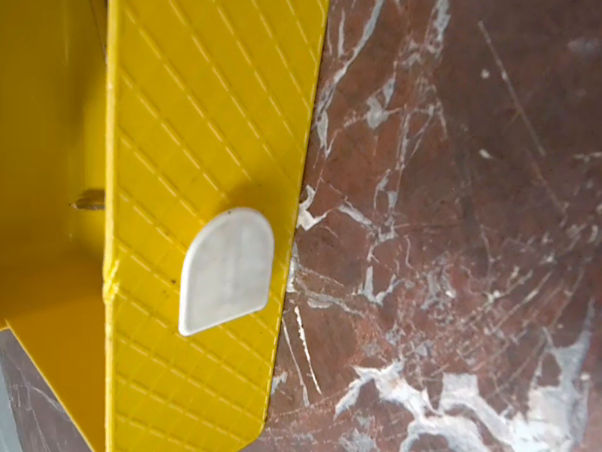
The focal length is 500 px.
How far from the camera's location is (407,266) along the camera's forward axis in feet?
0.502

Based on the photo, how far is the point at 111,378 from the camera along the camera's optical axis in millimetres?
157

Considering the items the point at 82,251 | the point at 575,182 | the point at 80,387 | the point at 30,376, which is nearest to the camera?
the point at 575,182

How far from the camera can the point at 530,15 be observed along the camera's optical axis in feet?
0.383

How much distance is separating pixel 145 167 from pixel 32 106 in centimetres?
19.5

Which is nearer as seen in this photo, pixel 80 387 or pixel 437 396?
pixel 437 396

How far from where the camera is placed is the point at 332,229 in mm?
175

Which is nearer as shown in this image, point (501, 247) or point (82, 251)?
point (501, 247)

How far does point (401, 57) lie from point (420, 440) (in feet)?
0.362

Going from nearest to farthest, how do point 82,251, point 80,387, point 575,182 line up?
point 575,182 → point 80,387 → point 82,251

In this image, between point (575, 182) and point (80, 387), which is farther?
point (80, 387)

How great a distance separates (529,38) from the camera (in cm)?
11.8

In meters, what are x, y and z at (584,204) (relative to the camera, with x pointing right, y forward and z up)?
(0.065, 0.113, 0.005)

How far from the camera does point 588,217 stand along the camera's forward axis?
11.3 cm

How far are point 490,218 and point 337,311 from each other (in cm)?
6.8

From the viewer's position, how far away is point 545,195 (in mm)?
120

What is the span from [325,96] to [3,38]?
0.192 metres

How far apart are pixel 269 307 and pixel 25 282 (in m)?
0.178

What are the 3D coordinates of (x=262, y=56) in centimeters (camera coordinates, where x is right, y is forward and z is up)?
(-1.1, 15.1, 4.6)

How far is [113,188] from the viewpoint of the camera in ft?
0.443

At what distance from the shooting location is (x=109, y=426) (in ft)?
0.537

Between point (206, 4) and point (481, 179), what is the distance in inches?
3.27

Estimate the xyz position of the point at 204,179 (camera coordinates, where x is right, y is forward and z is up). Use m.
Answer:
(-0.029, 0.153, 0.013)
